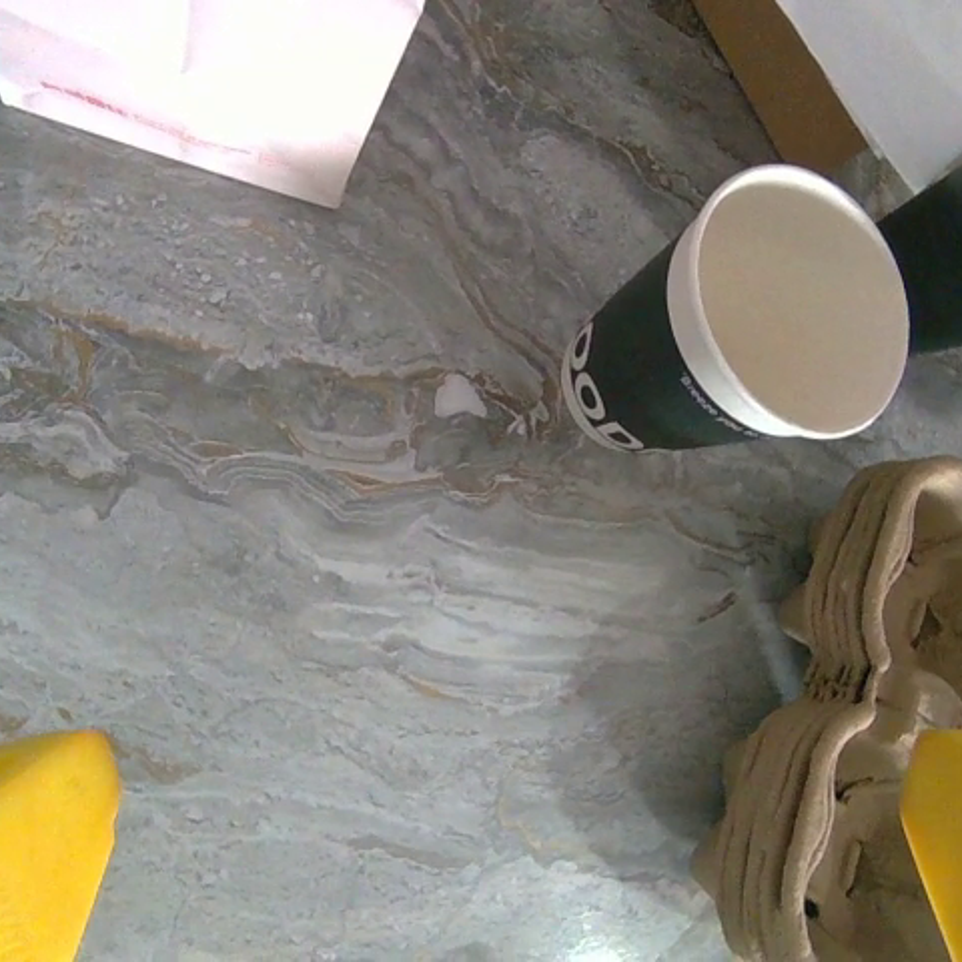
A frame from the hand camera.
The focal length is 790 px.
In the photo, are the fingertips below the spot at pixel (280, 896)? No.
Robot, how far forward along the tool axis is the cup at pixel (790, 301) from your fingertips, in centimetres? Around 18 centimetres to go.
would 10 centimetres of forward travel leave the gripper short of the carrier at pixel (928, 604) yes
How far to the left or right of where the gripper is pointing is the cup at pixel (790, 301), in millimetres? That's 90 millimetres right.
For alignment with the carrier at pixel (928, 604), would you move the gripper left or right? That's right.
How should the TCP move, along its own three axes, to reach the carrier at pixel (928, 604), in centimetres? It's 19 centimetres right, 13 centimetres down and 23 centimetres forward in the gripper's frame.
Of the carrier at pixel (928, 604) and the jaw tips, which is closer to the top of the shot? The carrier at pixel (928, 604) is nearer the top of the shot than the jaw tips.
